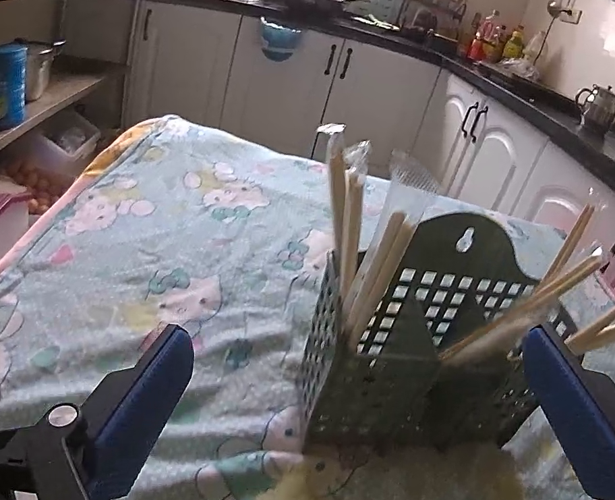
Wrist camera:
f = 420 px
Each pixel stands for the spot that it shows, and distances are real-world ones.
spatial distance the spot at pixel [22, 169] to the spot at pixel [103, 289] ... 1.034 metres
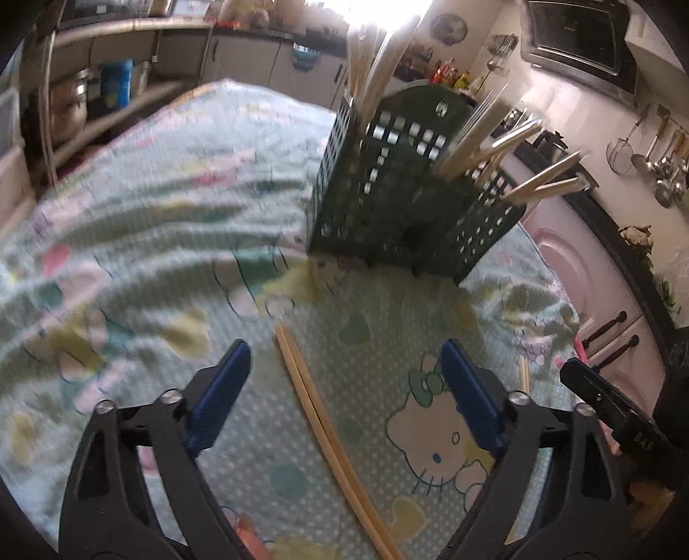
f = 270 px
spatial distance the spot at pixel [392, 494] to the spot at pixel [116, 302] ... 0.204 metres
